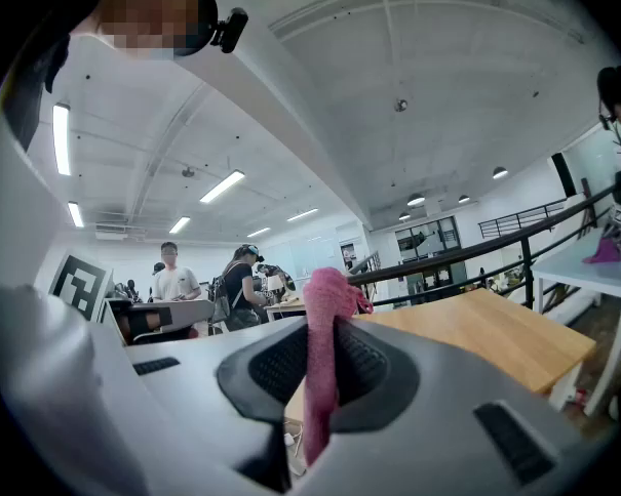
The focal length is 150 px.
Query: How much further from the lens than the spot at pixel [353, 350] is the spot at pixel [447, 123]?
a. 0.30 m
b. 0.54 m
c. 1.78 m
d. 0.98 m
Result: c
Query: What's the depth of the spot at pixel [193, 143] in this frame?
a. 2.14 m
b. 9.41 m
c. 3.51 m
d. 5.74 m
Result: a
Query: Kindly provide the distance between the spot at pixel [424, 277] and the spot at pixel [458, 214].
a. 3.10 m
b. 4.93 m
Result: a
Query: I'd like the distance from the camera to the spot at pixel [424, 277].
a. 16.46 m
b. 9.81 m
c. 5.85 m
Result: c
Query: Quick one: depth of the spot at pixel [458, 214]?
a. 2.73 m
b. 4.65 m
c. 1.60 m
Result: b
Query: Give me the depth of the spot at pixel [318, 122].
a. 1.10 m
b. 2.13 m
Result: b
